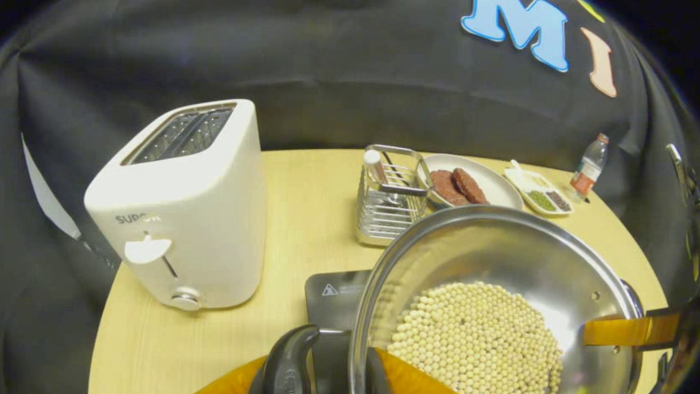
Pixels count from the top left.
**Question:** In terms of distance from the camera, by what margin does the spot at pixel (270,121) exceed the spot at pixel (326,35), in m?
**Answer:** Roughly 0.088m.

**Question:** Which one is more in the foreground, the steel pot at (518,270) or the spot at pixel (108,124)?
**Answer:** The steel pot at (518,270).

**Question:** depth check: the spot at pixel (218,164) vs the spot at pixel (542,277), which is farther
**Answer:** The spot at pixel (542,277).

